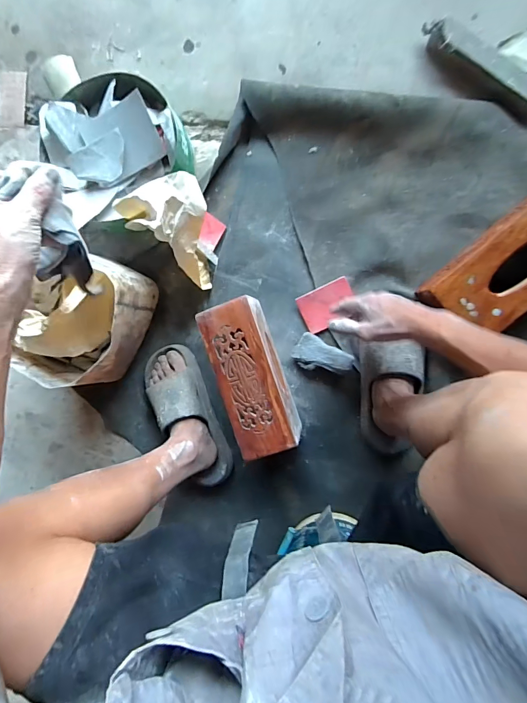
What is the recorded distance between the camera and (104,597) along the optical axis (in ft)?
1.245

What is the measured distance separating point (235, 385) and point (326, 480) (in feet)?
0.836

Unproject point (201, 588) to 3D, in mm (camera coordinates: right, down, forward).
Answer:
(-70, 265, 442)

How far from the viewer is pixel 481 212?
676 millimetres

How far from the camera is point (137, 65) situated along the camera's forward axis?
0.757 meters

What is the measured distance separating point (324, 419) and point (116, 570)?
1.449 ft

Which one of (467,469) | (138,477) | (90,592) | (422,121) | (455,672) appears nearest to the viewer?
(455,672)

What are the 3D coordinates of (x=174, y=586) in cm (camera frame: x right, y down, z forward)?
(-9.8, 25.5, 42.9)

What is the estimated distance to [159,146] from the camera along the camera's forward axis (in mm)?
690

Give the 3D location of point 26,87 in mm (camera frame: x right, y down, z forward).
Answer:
(-506, -563, 799)

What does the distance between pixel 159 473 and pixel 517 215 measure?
69.0 cm

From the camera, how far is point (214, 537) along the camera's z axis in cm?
76.4

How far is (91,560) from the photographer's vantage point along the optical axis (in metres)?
0.395

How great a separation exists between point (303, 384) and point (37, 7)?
3.140 feet

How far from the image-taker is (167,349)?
0.758 metres

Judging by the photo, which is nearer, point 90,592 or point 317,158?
point 90,592

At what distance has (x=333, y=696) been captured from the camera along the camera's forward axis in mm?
196

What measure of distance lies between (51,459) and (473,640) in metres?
0.832

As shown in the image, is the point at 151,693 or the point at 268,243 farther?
the point at 268,243

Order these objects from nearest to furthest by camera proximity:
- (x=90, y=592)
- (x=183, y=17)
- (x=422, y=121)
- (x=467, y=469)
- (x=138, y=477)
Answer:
(x=467, y=469) → (x=90, y=592) → (x=138, y=477) → (x=422, y=121) → (x=183, y=17)

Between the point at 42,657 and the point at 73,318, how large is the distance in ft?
1.620

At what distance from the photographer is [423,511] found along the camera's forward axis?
13.03 inches

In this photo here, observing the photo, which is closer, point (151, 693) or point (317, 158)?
point (151, 693)
